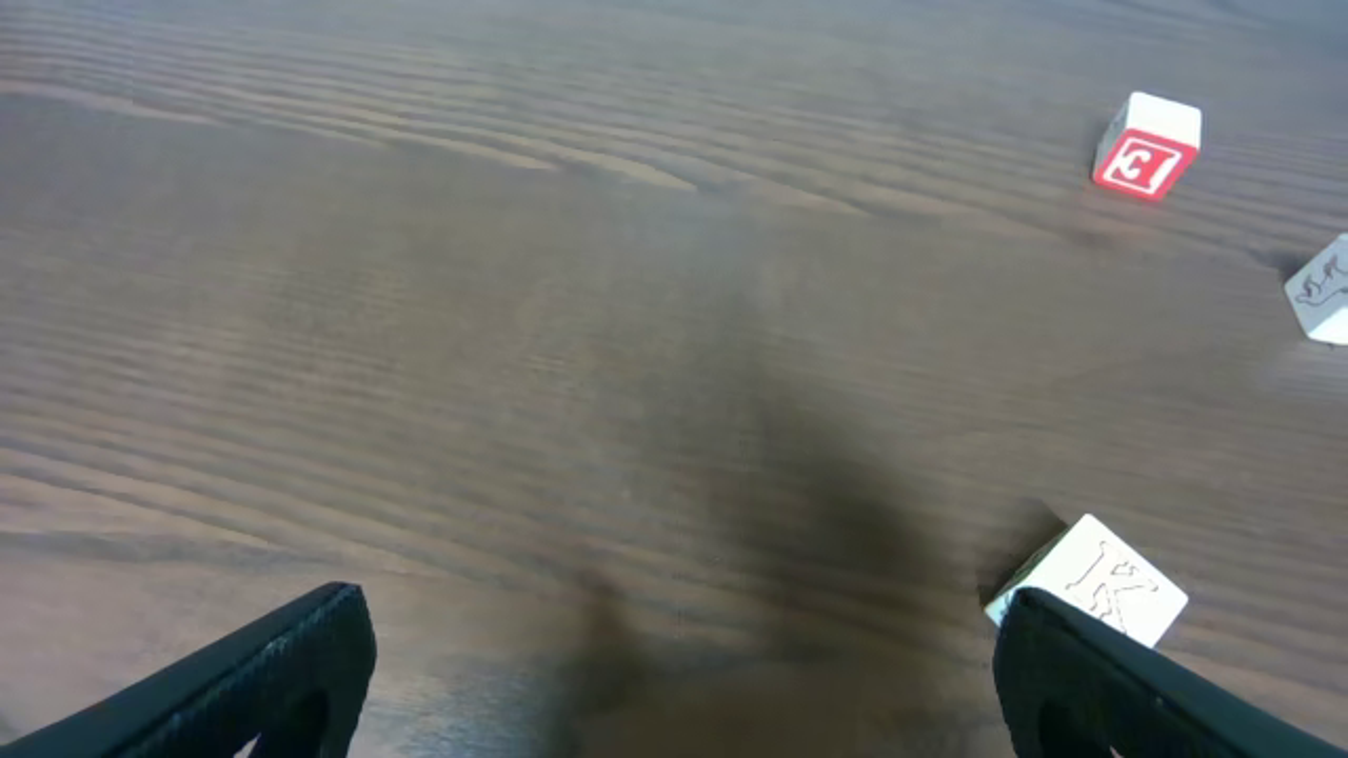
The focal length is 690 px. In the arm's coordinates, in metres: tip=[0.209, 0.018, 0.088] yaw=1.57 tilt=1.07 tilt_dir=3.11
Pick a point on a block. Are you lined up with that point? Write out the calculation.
Block: at (1153, 135)
Where the gripper would land if it went straight down: (654, 732)
Error right in the image ~ 0.202 m
Error up in the image ~ 0.222 m
Image right, in the arm's axes = (cos(yaw), sin(yaw)) = (cos(1.57), sin(1.57)) = (0.001, 1.000)
Image up, in the arm's axes = (-sin(yaw), cos(yaw)) = (-1.000, 0.001)
Move = error right * image right + error up * image up = 0.202 * (0.001, 1.000) + 0.222 * (-1.000, 0.001) = (-0.222, 0.202) m
Target = tip + move = (0.209, 0.018) + (-0.222, 0.202) = (-0.013, 0.220) m
Length of the move = sqrt((-0.222)**2 + 0.202**2) = 0.300 m
Lined up (within 0.02 m)? 0.300 >= 0.02, so no
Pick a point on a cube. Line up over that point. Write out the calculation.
Cube: at (1317, 287)
Where the gripper would land if it went straight down: (654, 732)
Error right in the image ~ 0.250 m
Error up in the image ~ 0.154 m
Image right, in the arm's axes = (cos(yaw), sin(yaw)) = (cos(1.57), sin(1.57)) = (0.001, 1.000)
Image up, in the arm's axes = (-sin(yaw), cos(yaw)) = (-1.000, 0.001)
Move = error right * image right + error up * image up = 0.250 * (0.001, 1.000) + 0.154 * (-1.000, 0.001) = (-0.154, 0.250) m
Target = tip + move = (0.209, 0.018) + (-0.154, 0.250) = (0.055, 0.268) m
Length of the move = sqrt((-0.154)**2 + 0.250**2) = 0.294 m
Lined up before the move (within 0.02 m)? 0.294 >= 0.02, so no
